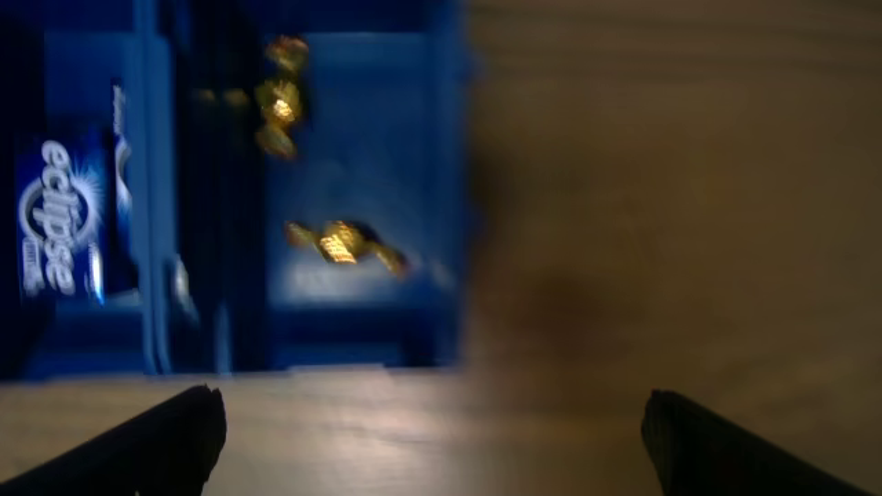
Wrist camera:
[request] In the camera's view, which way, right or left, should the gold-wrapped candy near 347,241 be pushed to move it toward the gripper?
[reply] Right.
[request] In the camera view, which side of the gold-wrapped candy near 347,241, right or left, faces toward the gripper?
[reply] Right.
